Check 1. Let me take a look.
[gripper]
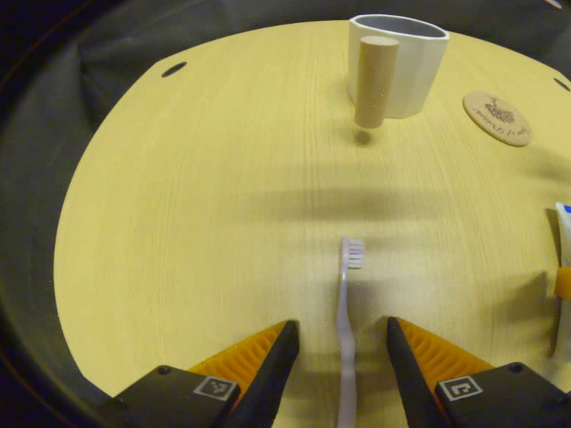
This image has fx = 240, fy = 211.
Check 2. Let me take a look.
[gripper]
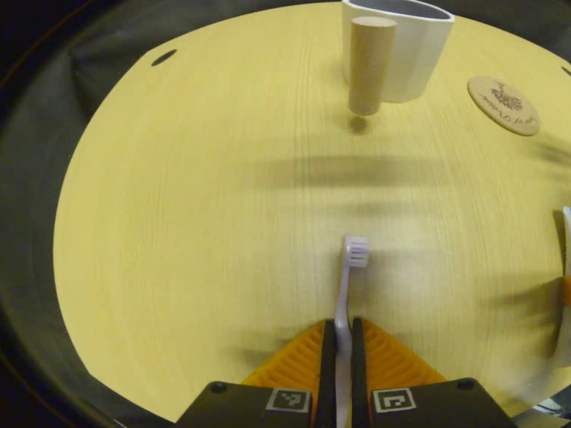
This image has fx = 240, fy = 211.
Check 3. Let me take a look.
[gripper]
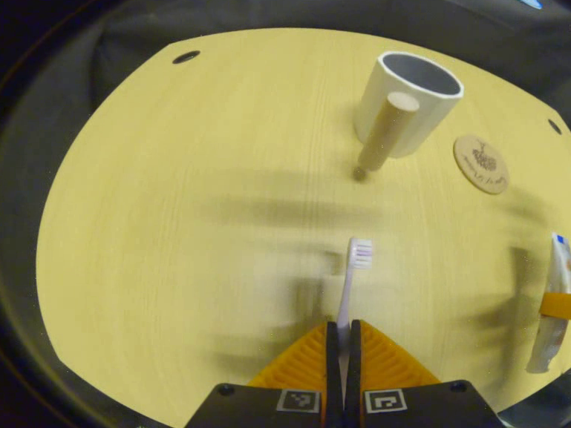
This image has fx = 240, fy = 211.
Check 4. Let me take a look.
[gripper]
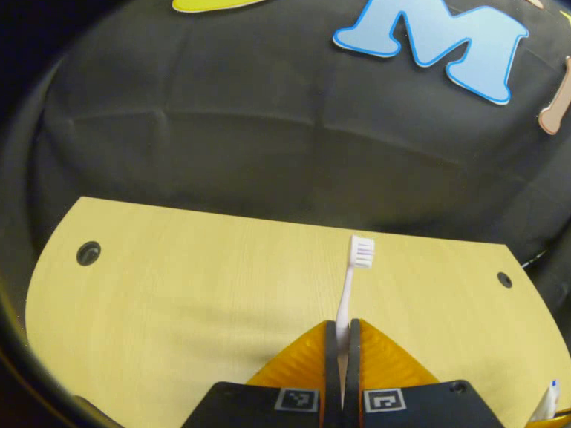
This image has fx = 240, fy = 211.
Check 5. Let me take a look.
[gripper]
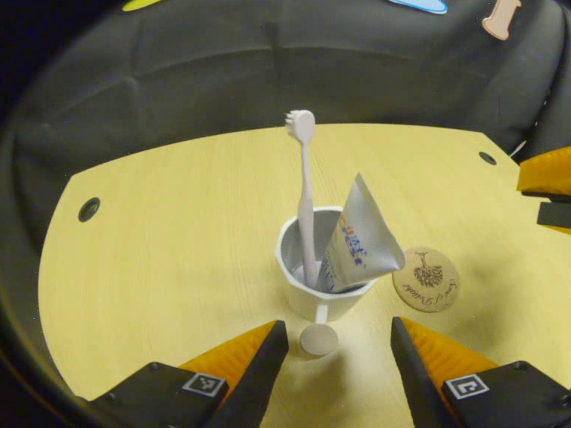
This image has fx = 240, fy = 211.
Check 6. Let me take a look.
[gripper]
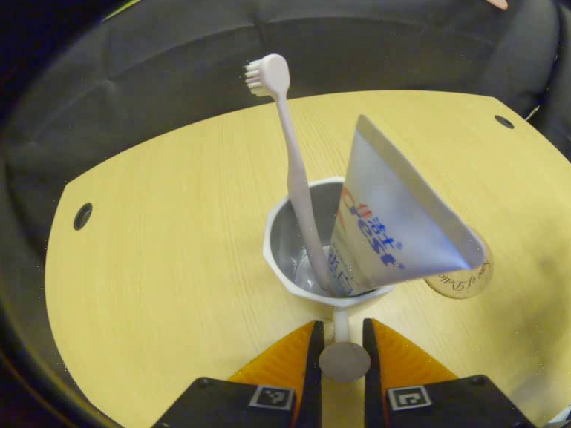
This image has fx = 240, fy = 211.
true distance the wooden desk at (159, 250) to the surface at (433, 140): 42.0 centimetres
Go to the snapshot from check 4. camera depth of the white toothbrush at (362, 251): 14.6 centimetres
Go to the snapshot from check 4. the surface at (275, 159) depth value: 45.4 centimetres
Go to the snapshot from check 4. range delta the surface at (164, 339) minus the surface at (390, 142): -15.0 centimetres
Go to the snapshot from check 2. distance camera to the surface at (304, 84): 18.7 centimetres
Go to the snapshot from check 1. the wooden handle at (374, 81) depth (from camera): 11.4 centimetres
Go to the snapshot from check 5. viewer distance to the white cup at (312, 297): 13.2 centimetres
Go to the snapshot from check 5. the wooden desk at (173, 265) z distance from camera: 23.2 centimetres
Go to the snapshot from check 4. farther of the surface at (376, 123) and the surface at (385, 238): The surface at (385, 238)
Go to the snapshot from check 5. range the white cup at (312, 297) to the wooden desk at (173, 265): 17.3 centimetres
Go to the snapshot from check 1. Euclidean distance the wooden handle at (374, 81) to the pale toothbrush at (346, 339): 18.1 centimetres
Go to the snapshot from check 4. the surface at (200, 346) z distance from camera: 25.6 centimetres
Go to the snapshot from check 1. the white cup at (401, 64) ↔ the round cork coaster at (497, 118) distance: 14.2 centimetres
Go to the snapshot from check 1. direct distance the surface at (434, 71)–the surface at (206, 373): 27.0 centimetres
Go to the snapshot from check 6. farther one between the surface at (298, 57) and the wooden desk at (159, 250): The surface at (298, 57)
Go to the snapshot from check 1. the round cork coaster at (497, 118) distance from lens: 15.3 centimetres
